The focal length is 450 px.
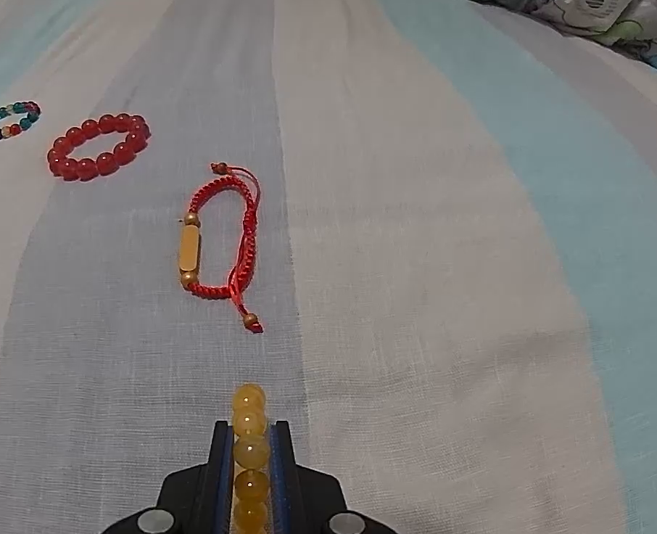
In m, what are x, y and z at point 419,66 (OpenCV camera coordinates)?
(0.089, -0.185, 0.380)

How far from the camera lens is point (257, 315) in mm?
198

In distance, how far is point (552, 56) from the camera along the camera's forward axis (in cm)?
45.4

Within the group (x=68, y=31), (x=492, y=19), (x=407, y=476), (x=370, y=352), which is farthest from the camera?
(x=492, y=19)

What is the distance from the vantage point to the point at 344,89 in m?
0.334

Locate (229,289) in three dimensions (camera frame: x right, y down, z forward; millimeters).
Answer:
(-45, 10, 201)

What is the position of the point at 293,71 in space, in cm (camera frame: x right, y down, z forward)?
(-2.4, -16.7, 35.6)

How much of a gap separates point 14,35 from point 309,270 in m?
0.671

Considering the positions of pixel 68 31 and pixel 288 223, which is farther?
pixel 68 31

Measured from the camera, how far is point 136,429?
160 mm

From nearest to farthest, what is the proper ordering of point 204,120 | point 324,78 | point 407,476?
point 407,476, point 204,120, point 324,78

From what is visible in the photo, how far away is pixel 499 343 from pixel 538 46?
471 millimetres

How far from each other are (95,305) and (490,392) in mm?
188

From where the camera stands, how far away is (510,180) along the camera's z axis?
0.887ft

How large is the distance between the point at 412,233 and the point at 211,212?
10.8cm

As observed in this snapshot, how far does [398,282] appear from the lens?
0.214 metres

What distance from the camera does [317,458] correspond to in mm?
160

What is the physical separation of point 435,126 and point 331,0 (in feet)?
1.136

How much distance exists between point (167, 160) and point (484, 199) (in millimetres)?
195

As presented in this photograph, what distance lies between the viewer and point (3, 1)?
66.1cm

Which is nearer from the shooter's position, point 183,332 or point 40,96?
point 183,332

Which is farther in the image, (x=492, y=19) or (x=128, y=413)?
(x=492, y=19)

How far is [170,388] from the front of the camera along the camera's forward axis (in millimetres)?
173
